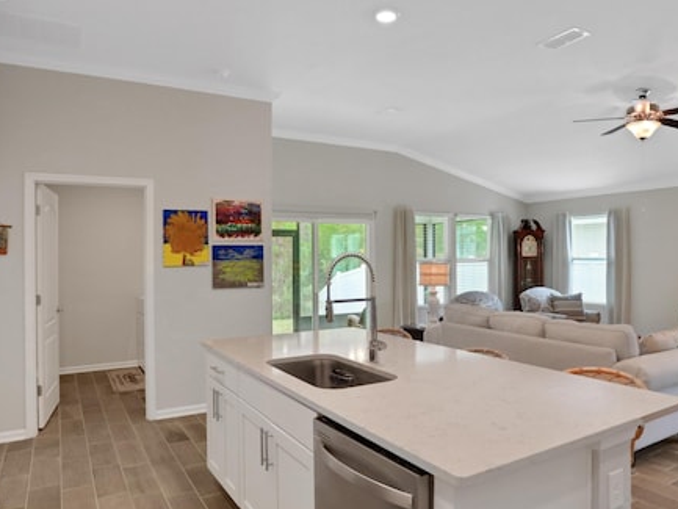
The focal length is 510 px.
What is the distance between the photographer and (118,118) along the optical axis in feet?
14.7

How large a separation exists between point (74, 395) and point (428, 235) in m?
5.26

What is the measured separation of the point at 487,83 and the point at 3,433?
16.6ft

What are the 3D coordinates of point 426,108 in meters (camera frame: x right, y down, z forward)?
(0.98, -1.61, 5.66)

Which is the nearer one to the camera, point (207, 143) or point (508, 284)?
point (207, 143)

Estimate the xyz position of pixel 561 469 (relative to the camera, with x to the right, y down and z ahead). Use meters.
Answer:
(0.67, 0.65, 1.51)

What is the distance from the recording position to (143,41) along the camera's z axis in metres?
3.94

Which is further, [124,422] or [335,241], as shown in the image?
[335,241]

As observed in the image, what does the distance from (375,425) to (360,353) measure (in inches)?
47.7

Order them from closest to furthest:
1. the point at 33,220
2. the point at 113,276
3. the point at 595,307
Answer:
the point at 33,220 → the point at 113,276 → the point at 595,307

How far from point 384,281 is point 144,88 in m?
4.05

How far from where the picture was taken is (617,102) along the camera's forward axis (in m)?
5.09

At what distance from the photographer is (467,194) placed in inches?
329

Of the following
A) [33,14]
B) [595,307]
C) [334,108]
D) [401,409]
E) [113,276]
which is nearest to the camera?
[401,409]

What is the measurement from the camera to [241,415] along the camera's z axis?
2.68 meters

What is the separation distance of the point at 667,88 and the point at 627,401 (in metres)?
4.01

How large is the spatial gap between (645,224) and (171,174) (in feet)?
22.0

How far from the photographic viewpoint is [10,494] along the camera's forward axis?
3213mm

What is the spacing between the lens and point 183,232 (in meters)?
4.71

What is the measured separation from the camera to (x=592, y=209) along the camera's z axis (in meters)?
8.22

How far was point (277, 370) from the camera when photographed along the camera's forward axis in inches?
96.6

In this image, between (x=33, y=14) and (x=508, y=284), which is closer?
(x=33, y=14)

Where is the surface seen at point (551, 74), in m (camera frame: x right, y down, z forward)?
(1.90, -1.61, 4.50)
